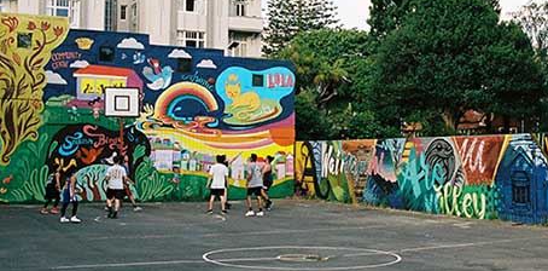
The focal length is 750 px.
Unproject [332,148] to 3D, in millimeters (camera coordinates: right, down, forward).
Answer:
(2238, 484, 28665)

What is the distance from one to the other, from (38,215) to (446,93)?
68.7 feet

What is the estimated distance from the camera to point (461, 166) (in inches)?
847

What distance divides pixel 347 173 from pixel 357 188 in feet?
3.15

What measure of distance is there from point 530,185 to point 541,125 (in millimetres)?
21054

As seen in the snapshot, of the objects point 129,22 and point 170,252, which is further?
point 129,22

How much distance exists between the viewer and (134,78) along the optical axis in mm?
28315

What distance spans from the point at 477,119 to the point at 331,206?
850 inches

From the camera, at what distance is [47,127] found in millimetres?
27041

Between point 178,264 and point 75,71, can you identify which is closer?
point 178,264

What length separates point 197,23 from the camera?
52.1 metres

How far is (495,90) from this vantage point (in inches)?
1399

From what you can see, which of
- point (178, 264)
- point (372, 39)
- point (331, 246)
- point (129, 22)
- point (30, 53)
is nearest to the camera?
point (178, 264)

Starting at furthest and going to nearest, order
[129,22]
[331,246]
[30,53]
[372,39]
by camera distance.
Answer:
[129,22] > [372,39] > [30,53] > [331,246]

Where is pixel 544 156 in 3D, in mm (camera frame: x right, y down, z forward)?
(6882, 543, 18641)

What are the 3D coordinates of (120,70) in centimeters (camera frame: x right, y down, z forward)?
(-560, -237, 2807)

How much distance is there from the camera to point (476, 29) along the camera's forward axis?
36.0 m

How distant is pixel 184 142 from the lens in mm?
29108

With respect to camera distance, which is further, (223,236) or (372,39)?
(372,39)

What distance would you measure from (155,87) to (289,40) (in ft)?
96.3

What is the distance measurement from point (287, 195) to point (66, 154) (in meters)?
8.84

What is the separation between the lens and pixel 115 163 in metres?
20.8

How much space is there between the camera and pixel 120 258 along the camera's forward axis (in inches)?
500
